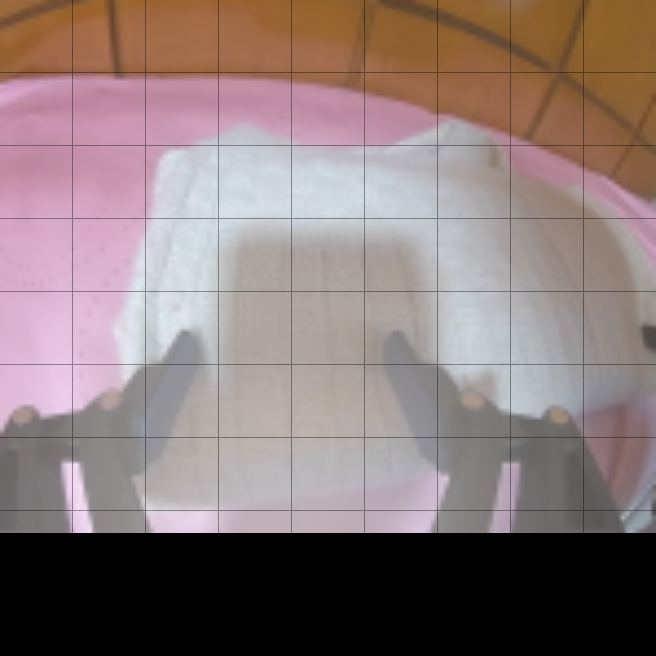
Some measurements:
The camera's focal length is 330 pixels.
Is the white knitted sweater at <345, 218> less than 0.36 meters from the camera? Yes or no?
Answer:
yes
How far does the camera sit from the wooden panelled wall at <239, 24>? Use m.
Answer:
0.379
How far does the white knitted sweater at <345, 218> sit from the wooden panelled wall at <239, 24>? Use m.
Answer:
0.412
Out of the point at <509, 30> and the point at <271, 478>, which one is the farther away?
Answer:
point at <509, 30>
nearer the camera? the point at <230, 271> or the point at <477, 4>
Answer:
point at <230, 271>
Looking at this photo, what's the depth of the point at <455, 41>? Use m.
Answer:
0.422
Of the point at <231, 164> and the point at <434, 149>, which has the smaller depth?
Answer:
point at <231, 164>
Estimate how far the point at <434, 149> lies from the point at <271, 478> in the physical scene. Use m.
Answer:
0.310
